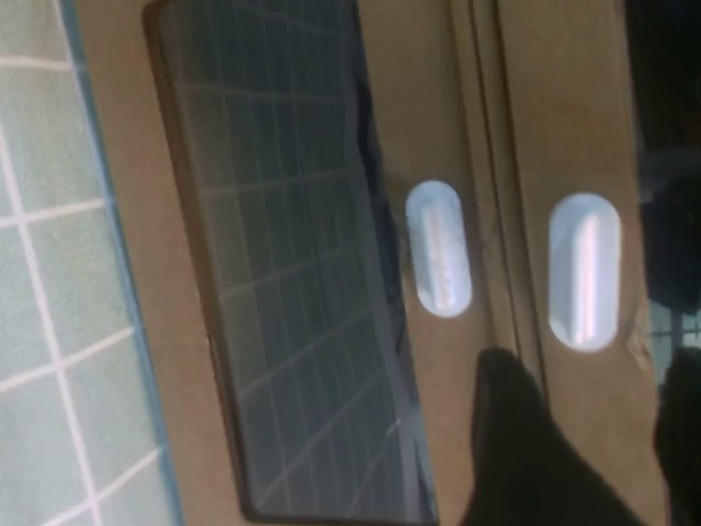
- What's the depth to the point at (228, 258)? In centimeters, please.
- Roughly 23.8 cm from the viewpoint.
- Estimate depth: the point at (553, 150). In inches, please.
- It's 7.1 in away.
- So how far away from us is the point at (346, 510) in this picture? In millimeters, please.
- About 232 mm.
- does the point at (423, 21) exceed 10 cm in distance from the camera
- Yes
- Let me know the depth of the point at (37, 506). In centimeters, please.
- 21.1 cm, roughly.
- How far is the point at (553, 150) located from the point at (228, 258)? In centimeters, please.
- Estimated: 11.7 cm.
